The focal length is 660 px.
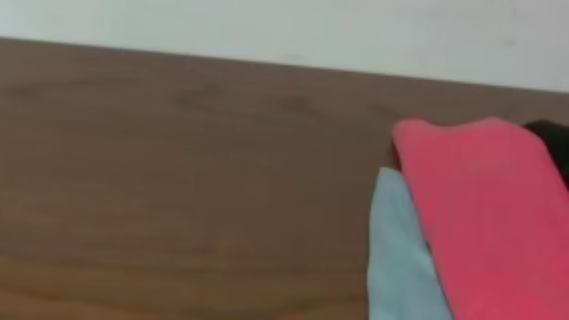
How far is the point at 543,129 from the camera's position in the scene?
48.6 centimetres

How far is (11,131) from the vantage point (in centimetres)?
43.8

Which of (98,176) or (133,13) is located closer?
(98,176)

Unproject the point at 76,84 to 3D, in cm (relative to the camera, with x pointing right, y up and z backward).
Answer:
(-16.7, 6.1, -51.2)

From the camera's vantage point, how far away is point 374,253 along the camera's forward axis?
0.40 m

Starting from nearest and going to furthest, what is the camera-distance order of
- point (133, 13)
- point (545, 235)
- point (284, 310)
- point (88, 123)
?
point (284, 310)
point (545, 235)
point (88, 123)
point (133, 13)

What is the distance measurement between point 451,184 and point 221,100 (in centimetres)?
19.0

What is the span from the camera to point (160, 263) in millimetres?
357

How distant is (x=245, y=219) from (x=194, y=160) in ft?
0.22

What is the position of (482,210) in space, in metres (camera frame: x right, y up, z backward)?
(0.114, -0.030, -0.411)

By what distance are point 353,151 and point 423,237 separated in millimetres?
102

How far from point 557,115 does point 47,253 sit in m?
0.45

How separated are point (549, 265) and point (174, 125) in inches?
10.19

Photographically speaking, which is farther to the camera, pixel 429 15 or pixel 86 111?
pixel 429 15

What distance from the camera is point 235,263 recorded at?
14.50 inches

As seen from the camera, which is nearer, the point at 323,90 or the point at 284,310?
the point at 284,310

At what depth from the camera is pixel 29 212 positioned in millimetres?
370

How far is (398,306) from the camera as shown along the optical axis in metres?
0.36

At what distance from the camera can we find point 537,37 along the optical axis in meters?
0.62

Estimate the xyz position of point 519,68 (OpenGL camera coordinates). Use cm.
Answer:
(21.0, 8.4, -63.8)

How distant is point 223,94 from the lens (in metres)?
0.54

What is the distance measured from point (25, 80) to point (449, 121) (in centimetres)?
34.6

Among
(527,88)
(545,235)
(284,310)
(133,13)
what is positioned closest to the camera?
(284,310)
